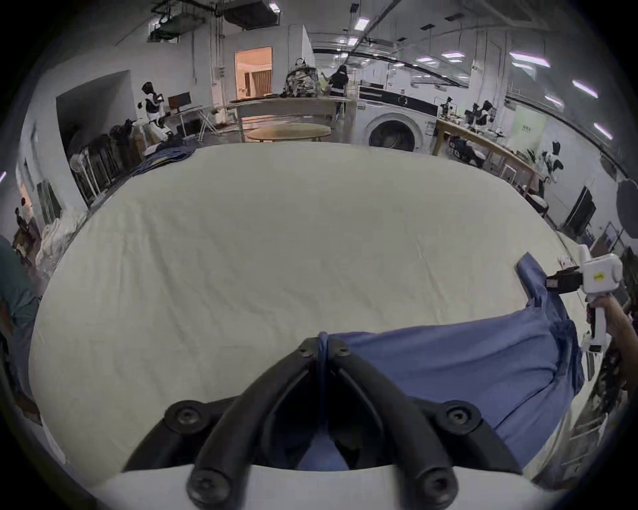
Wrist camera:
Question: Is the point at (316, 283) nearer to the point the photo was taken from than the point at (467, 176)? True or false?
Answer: true

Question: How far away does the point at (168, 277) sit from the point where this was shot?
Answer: around 22.1 cm

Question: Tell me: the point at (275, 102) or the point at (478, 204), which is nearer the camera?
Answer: the point at (478, 204)

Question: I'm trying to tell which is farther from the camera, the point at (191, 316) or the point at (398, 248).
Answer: the point at (398, 248)

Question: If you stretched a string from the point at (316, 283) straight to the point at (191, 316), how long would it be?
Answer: around 16.6 cm

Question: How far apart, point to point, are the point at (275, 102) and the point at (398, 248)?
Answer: around 126.1 cm

